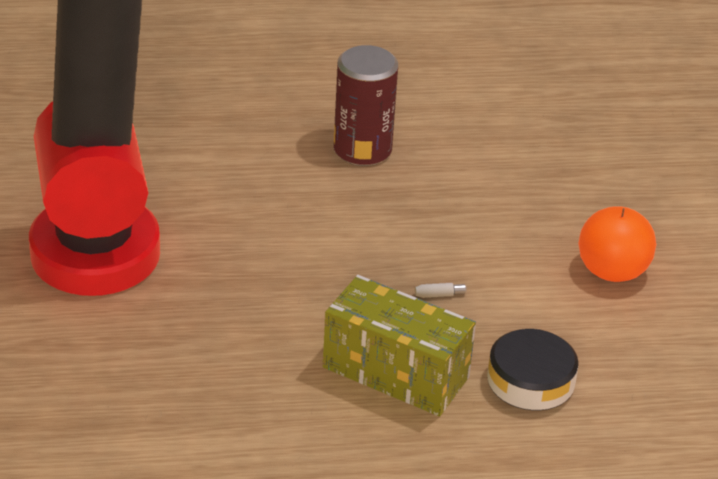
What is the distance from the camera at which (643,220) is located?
178.9 cm

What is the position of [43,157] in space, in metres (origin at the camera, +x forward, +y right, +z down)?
(1.699, -0.306, -0.079)

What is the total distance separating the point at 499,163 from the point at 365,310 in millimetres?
378

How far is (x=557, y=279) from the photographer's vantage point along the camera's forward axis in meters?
1.814

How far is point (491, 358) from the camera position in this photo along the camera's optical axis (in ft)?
5.486

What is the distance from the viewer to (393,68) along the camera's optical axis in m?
1.885

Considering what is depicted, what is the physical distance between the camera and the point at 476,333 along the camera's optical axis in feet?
5.725

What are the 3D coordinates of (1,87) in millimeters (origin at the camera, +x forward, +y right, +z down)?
(2030, -415, -176)

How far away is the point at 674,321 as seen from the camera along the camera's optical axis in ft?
5.816

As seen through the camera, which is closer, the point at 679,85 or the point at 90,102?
the point at 90,102

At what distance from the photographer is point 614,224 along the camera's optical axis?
1.775m

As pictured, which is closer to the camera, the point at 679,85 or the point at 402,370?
the point at 402,370

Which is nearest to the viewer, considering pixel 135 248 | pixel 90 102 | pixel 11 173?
pixel 90 102

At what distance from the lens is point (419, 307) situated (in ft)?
5.441

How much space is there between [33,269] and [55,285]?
0.044 meters

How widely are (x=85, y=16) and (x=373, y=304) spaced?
37.8cm

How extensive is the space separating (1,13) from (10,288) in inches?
20.25

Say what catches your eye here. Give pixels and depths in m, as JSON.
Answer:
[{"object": "plug", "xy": [440, 290], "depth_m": 1.775}, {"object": "box", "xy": [398, 344], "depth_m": 1.625}]
